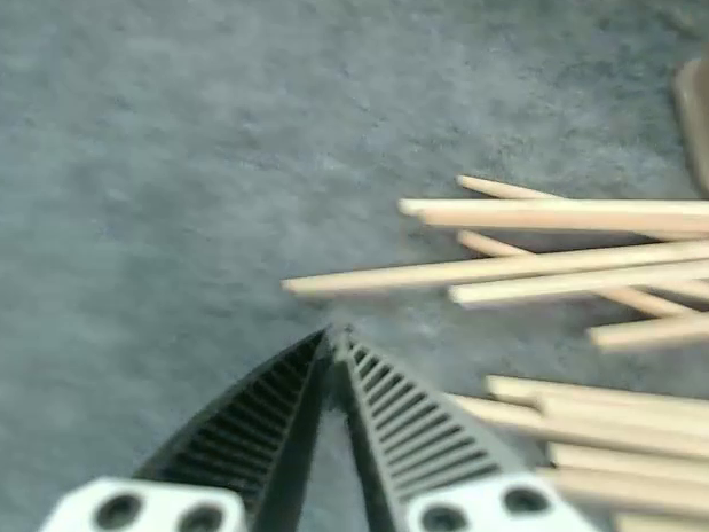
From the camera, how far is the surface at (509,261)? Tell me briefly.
It's roughly 17.2 centimetres from the lens.
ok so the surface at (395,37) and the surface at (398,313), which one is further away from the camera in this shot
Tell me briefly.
The surface at (395,37) is deeper.
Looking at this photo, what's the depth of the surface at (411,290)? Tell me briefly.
17.8 centimetres, roughly.
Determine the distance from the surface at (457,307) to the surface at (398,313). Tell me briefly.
It's about 2.0 centimetres.
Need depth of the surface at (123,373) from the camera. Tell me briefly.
17.9 centimetres or so.
